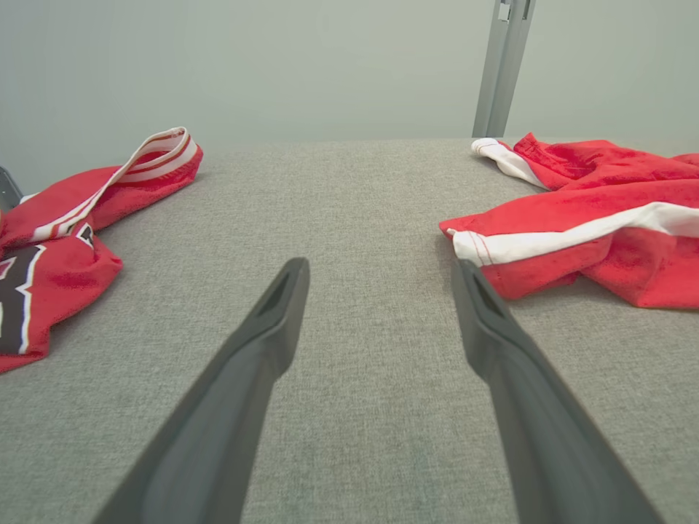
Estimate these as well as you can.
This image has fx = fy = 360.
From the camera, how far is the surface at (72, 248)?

Approximately 8.8 in.

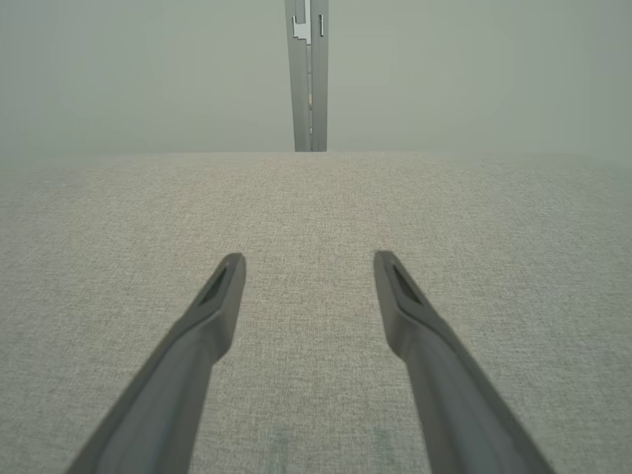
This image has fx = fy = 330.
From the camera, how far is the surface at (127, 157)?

Approximately 17.1 in.

